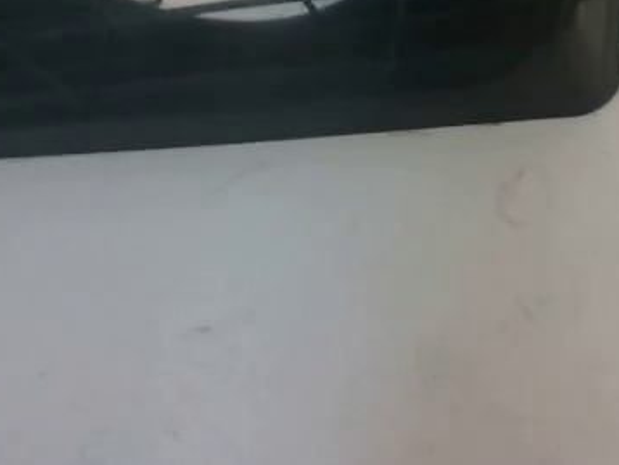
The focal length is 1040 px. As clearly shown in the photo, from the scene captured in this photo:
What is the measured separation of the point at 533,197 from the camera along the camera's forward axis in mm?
374

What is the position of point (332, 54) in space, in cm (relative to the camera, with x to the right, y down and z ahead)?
(0.9, -7.1, 41.2)

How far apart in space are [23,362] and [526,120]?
0.767 feet

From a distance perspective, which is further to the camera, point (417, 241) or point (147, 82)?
point (147, 82)

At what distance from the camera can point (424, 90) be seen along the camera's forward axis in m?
0.394

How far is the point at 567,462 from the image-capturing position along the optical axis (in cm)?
32.4

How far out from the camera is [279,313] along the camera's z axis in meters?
0.403

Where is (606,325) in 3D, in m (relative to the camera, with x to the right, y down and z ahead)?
(0.097, 0.031, 0.339)

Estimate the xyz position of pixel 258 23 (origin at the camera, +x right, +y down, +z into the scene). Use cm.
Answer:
(-2.1, -8.8, 44.2)

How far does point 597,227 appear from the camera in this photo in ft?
1.169

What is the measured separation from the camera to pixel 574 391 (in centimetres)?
33.4

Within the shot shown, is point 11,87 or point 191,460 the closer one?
point 191,460

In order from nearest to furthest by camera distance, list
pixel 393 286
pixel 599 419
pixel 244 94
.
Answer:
pixel 599 419
pixel 393 286
pixel 244 94

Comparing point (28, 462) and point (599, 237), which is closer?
point (599, 237)

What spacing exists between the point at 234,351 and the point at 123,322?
5.9 cm

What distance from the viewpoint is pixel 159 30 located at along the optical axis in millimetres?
467

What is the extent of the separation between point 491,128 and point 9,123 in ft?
0.768

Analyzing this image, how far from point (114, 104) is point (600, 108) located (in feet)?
0.702

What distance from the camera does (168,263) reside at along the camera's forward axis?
1.452 feet

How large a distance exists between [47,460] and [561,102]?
242 millimetres

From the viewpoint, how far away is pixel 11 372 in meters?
0.454

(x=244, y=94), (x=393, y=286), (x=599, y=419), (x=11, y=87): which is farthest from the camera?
(x=11, y=87)

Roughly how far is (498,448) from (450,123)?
0.434ft
